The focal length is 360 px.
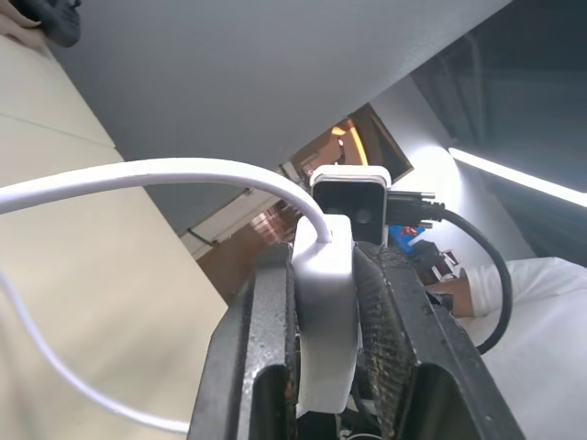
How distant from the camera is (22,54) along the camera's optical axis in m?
0.49

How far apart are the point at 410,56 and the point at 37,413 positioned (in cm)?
95.5

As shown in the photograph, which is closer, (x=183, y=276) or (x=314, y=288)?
(x=314, y=288)

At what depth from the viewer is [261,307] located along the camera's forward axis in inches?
2.68

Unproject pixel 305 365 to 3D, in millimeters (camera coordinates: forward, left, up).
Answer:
(101, -4, -40)

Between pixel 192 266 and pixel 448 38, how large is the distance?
2.676 feet

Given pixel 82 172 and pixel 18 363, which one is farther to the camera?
pixel 18 363

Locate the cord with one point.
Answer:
(138, 175)

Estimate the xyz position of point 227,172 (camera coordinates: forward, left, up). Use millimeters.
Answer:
(70, 13, 9)

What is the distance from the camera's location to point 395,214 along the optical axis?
20.6cm

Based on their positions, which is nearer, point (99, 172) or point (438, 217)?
point (99, 172)

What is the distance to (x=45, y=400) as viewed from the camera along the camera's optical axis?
0.21m

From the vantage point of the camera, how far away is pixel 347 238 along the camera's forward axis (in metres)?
0.10

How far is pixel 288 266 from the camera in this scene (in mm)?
78

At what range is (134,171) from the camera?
6.6cm

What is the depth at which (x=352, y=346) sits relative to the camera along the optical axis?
95 mm

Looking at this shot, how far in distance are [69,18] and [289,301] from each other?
68.0cm
